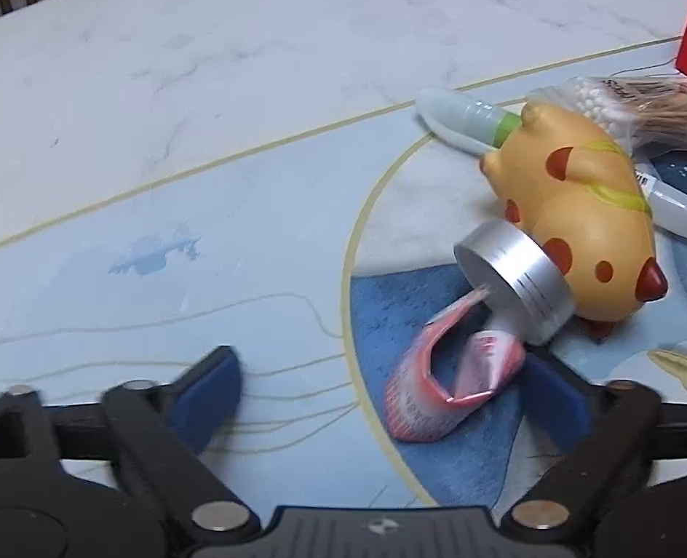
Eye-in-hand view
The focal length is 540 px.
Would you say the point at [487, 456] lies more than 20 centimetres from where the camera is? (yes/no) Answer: no
